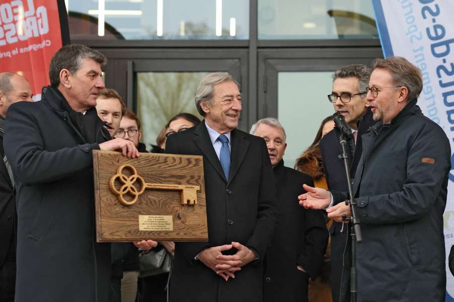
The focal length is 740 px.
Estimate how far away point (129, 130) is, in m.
6.320
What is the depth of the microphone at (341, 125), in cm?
438.3
